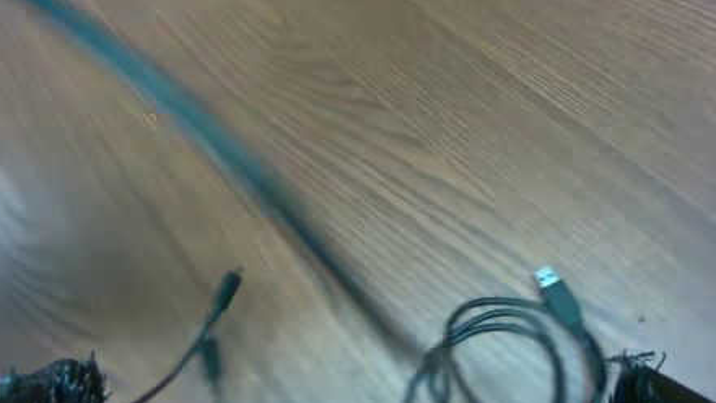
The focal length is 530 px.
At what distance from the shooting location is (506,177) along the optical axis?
0.382 metres

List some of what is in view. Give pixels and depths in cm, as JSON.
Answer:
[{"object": "coil", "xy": [589, 384], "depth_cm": 32.1}]

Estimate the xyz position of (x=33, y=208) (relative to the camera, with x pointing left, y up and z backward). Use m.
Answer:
(0.285, -0.006, -0.461)

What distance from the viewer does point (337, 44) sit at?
1.508ft

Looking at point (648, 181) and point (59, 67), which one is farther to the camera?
point (59, 67)

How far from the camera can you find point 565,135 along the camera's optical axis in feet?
1.262

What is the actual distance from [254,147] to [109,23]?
9.23 inches

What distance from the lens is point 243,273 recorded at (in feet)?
1.299

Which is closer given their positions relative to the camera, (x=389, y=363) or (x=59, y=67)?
(x=389, y=363)

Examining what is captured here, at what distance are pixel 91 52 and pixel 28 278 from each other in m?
0.229

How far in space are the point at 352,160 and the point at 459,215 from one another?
0.095 m

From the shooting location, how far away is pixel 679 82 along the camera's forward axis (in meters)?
0.382

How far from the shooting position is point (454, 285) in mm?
361

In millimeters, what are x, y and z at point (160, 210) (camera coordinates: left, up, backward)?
(162, -7, -433)

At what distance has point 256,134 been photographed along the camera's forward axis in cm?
44.2

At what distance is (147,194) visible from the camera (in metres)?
0.441

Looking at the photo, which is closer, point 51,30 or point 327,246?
point 327,246

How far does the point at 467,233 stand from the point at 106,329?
0.921 feet
